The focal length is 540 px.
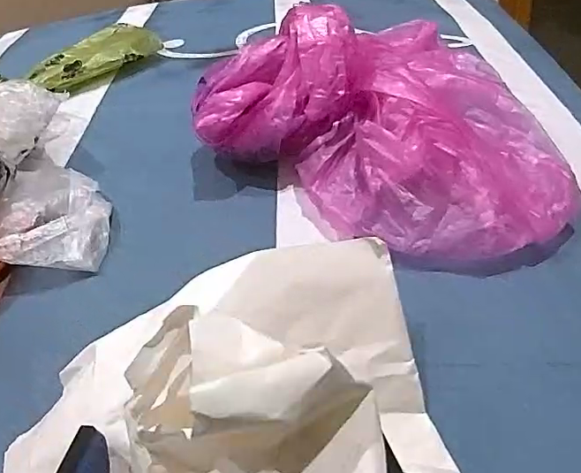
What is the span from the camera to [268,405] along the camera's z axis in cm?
8.8

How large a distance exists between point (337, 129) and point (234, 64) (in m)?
0.053

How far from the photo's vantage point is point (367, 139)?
19.5cm

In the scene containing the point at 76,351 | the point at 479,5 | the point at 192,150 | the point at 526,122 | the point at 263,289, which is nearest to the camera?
the point at 263,289

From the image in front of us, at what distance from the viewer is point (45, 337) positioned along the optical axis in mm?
168

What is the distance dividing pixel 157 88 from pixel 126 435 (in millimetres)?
240

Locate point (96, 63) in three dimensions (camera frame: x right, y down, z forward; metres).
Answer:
(-0.118, -0.111, 0.316)

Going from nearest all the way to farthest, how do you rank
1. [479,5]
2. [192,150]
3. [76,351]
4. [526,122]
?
[76,351] → [526,122] → [192,150] → [479,5]

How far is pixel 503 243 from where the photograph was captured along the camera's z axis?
176mm

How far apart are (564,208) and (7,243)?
20.6 centimetres

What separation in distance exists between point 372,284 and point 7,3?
0.965 meters

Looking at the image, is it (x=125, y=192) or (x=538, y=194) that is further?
(x=125, y=192)

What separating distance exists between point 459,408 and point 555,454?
0.031 metres

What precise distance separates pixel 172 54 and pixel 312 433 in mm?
306

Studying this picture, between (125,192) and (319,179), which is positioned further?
(125,192)

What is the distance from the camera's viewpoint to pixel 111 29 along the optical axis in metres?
0.347

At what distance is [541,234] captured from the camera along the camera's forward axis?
7.02 inches

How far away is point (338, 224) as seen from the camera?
19.6 centimetres

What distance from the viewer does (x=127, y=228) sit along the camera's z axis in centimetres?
20.8

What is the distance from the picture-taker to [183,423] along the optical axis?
0.093 meters

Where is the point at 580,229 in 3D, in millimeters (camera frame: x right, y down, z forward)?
(115, -6, 195)

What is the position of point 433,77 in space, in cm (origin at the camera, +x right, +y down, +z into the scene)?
(6.2, -6.8, 22.0)

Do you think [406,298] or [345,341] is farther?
[406,298]
